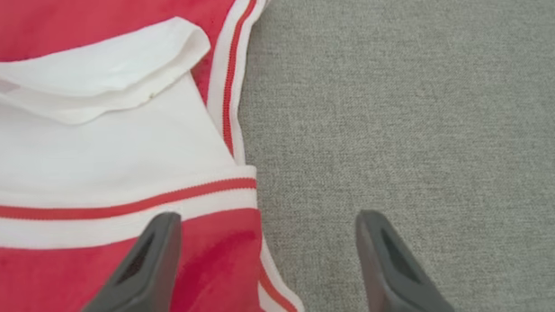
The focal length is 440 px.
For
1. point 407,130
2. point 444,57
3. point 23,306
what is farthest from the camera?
point 444,57

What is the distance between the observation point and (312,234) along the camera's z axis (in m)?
0.160

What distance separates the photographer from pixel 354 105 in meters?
0.193

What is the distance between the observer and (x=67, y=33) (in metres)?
0.196

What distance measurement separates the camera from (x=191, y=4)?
0.694ft

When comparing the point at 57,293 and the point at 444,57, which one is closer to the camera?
the point at 57,293

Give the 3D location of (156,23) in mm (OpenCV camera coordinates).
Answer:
(-52, -57, 193)

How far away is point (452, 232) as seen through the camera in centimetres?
16.5

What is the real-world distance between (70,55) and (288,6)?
4.19 inches

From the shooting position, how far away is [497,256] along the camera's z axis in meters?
0.162

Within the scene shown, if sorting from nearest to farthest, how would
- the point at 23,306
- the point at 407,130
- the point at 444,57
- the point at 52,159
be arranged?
the point at 23,306
the point at 52,159
the point at 407,130
the point at 444,57

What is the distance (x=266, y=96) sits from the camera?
0.192 m

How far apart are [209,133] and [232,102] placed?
0.075 feet

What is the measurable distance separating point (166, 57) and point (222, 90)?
0.083 feet

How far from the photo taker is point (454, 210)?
170 mm

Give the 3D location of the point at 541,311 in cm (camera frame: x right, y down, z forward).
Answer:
(9.4, 5.5, 15.3)

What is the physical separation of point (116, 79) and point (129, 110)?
0.013 metres

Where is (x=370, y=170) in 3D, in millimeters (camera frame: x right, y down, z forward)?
(37, 6, 176)

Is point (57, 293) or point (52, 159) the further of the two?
point (52, 159)

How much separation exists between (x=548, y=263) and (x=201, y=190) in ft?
0.430

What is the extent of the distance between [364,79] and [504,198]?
0.077 meters

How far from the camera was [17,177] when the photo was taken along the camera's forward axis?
0.145 meters

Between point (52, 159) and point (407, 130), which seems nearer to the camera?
point (52, 159)
